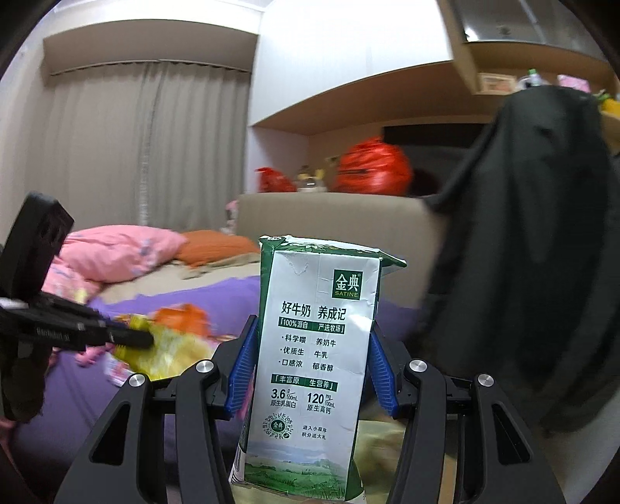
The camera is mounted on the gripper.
<question>Depth estimate for point (365, 135), please. Round it.</question>
<answer>~1.4 metres</answer>
<question>Depth estimate for point (469, 106), please. Round it.</question>
<answer>~0.8 metres</answer>
<question>Depth estimate for point (472, 129), please. Round it.</question>
<answer>~0.9 metres</answer>
<question>Depth estimate for point (143, 118), please. Round it.</question>
<answer>~1.5 metres</answer>
<question>Depth estimate for point (261, 229), please. Round it.</question>
<answer>~1.4 metres</answer>
<question>Depth estimate for point (395, 191), please. Round it.</question>
<answer>~0.9 metres</answer>
<question>quick q: point (334, 112) under 0.93 metres from the cam?</question>
<answer>no</answer>
